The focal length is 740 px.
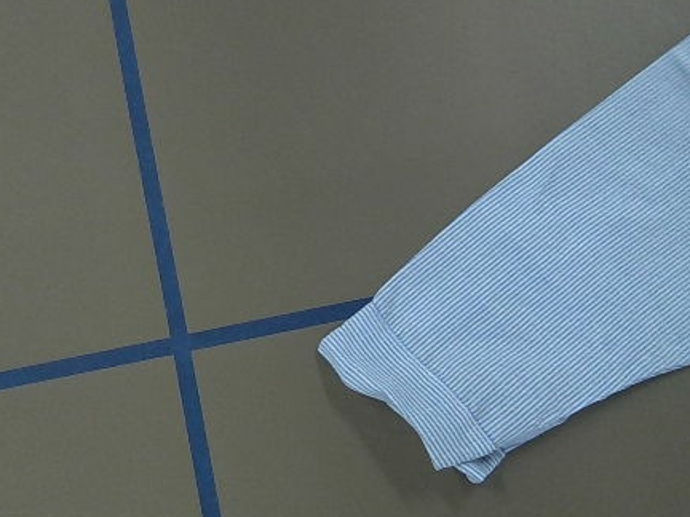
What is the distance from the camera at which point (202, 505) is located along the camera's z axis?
39.8 centimetres

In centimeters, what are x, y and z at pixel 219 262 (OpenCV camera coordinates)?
(-7.2, 0.2, 42.6)

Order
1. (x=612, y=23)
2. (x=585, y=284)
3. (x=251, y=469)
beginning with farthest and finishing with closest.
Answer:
(x=612, y=23), (x=585, y=284), (x=251, y=469)

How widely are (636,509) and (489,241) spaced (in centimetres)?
17.0

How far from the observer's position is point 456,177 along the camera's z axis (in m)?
0.444

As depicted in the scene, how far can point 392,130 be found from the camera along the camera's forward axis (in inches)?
17.63

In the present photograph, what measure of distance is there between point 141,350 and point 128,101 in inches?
5.84

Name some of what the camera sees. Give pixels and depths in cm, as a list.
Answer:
- sleeve cuff (420, 402): 39.7 cm

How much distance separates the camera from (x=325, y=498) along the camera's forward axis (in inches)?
15.85

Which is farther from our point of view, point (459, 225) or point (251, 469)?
point (459, 225)

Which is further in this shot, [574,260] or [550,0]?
[550,0]

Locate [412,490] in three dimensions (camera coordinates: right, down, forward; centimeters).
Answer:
(3.8, 12.9, 40.6)

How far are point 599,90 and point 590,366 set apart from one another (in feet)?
0.551

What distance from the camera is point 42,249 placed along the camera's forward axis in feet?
1.381

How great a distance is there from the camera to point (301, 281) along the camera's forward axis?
16.78 inches

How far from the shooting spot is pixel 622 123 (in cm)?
45.7

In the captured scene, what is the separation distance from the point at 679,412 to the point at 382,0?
299 millimetres

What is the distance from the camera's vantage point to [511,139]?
0.451 metres
